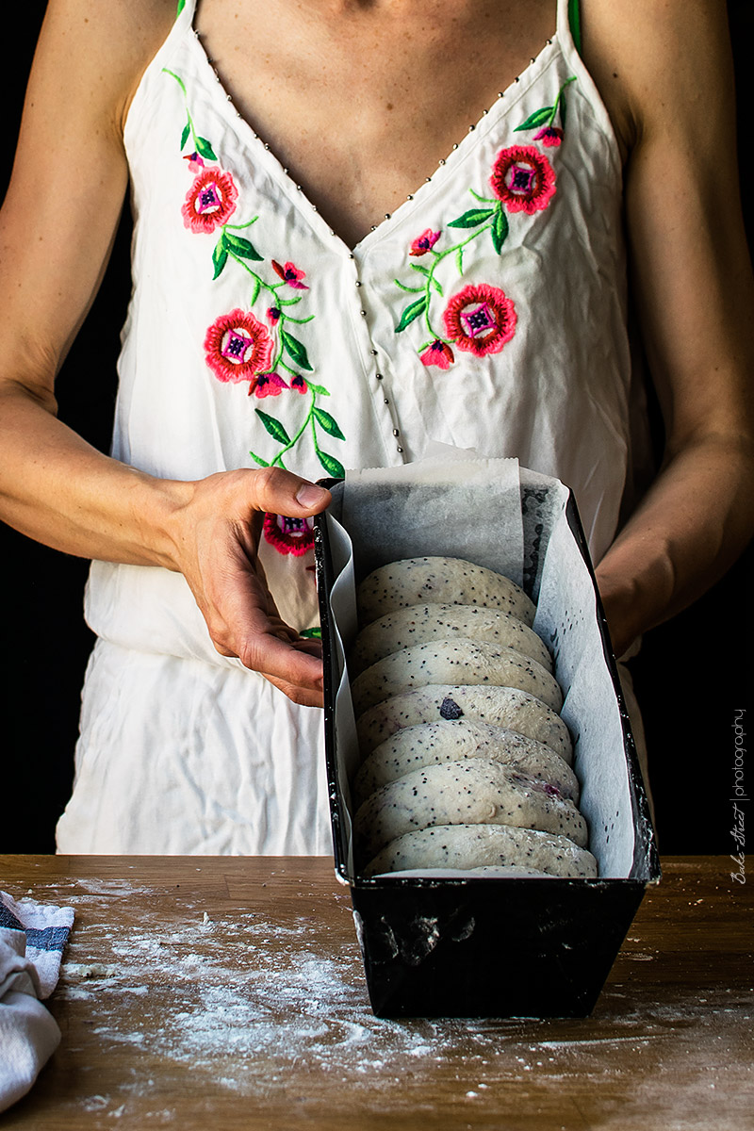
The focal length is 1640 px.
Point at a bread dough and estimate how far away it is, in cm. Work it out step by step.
Location: (483, 849)
Opposite edges: (382, 849), (593, 856)
Span in the image = √((593 − 382)² + (856 − 849)²) = 211 px
True span ≈ 8.6 cm
Distance from the camera = focal length × true span ÷ span in the image = 1640 × 8.6 ÷ 211 = 66.8 cm
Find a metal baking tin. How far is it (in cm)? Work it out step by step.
Location: (486, 915)
Opposite edges: (323, 481), (536, 1014)
Span in the image = √((536 − 323)² + (1014 − 481)²) = 574 px
True span ≈ 21.8 cm
Distance from the camera = focal length × true span ÷ span in the image = 1640 × 21.8 ÷ 574 = 62.3 cm
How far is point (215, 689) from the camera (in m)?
0.919
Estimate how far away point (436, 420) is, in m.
0.921
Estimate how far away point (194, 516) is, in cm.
82.6
